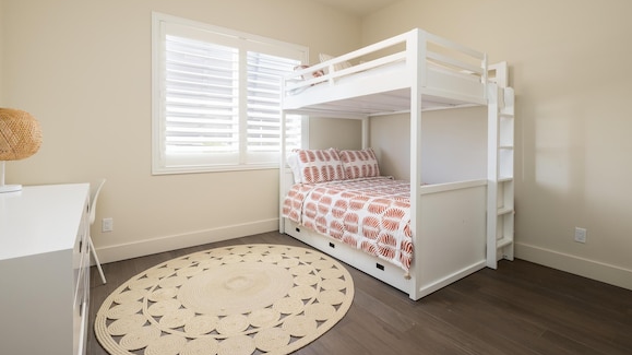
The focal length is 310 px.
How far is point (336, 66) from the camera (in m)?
3.330
